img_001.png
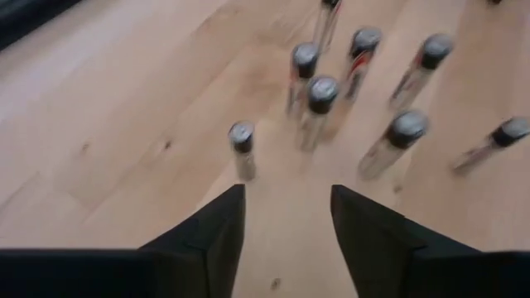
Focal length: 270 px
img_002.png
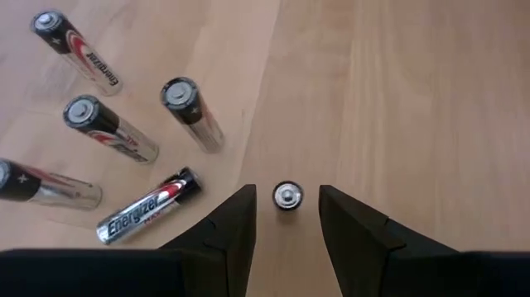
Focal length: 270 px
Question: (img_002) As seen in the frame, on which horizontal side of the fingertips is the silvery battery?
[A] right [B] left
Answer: B

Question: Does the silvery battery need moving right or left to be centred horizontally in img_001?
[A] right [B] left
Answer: B

